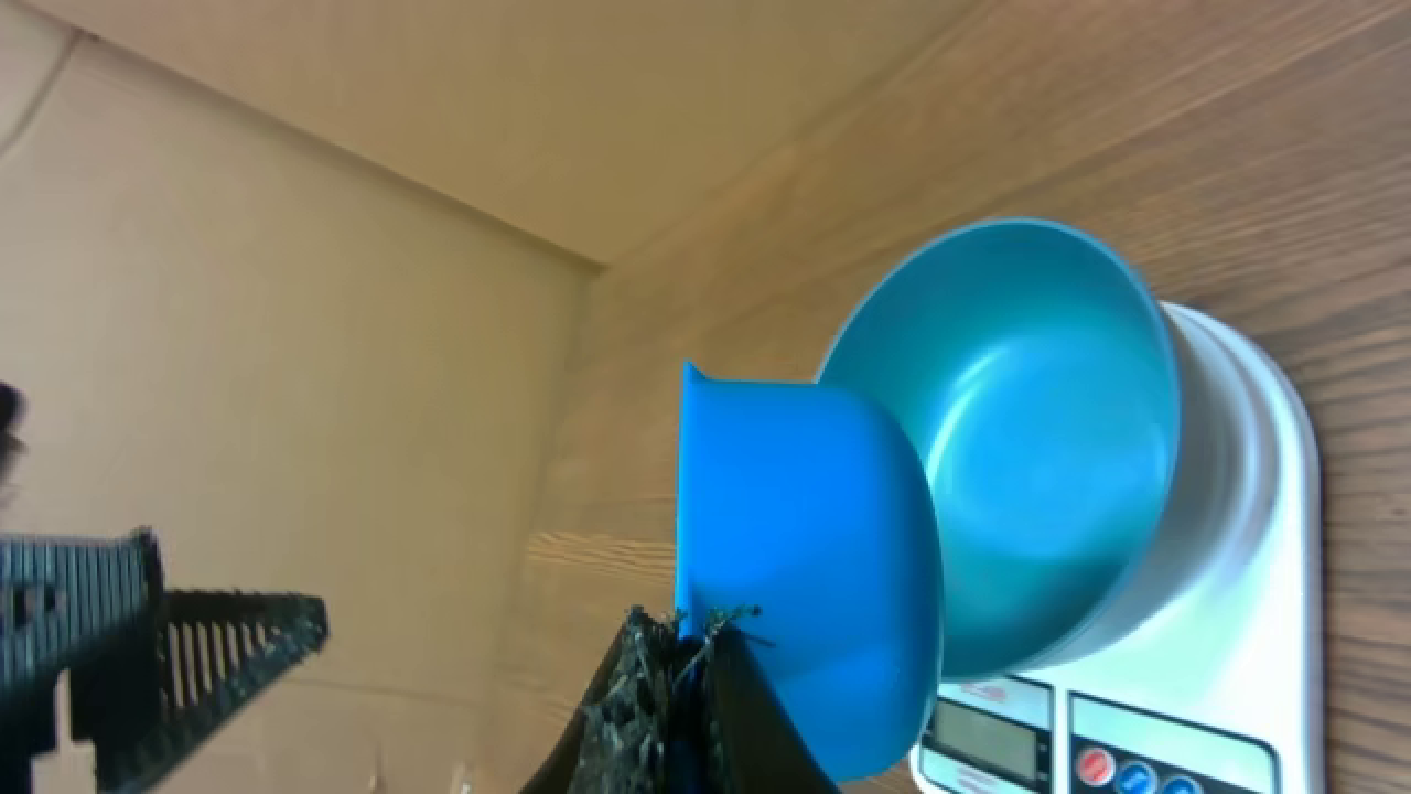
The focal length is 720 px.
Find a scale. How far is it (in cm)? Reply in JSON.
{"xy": [1182, 713], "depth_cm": 23.8}
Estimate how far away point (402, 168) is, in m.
0.835
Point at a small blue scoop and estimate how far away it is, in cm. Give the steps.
Location: (805, 517)
Endpoints: (677, 572), (940, 572)
Size in pixels = 940 − 677 = 263 px
Real size ≈ 4.0 cm
Depth = focal length × real size ÷ size in pixels = 720 × 4.0 ÷ 263 = 11.0 cm
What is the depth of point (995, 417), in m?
0.316
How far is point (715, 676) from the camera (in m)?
0.074
